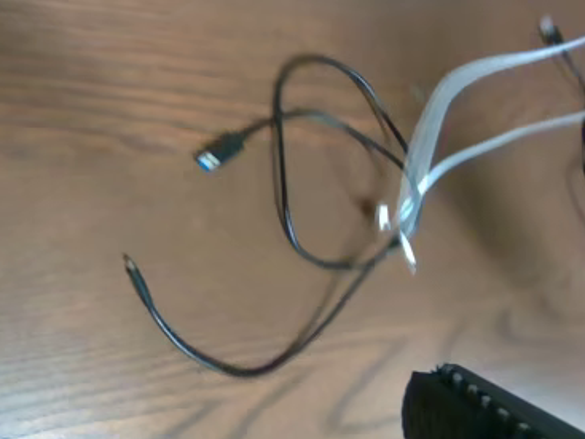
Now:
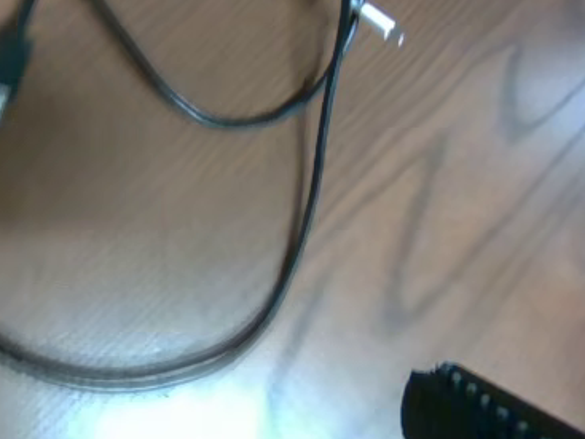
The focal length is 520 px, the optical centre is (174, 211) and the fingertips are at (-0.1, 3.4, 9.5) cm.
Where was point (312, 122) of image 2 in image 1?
[344, 282]
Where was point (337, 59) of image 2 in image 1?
[379, 259]
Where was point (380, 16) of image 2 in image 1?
[410, 252]
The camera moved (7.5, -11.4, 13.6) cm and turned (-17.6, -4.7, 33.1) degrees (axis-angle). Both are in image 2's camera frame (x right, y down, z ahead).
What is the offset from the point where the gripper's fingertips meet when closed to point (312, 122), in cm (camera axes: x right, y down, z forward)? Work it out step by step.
Match in image 1: (344, 282)
Lens distortion: small
Corrected for the turn = (344, 282) rotated by (17.6, 4.7, -33.1) degrees = (363, 4)
Parallax in y = 4 - 122 = -118 px
Pixels from centre = 4 - 211 = -207 px
Depth = (focal length * move down - pixels from centre * move ahead) / parallax = (520 * (-11.4) - (-207) * 13.6) / (-118) = (-5928 - (-2815.2)) / (-118) = -3112.8 / (-118) = 26.4 cm
Right of the camera = (x - centre x) * depth / focal length = (312 - 174) * 26.4 / 520 = 7.0 cm
Down from the camera = (y - centre y) * depth / focal length = (122 - 211) * 26.4 / 520 = -4.5 cm
From the fingertips = (right, down, depth) - fingertips = (7.0, -4.5, 26.4) - (-0.1, 3.4, 9.5) = (7.1, -7.9, 16.9) cm
Would the fingertips close on that exact spot? no
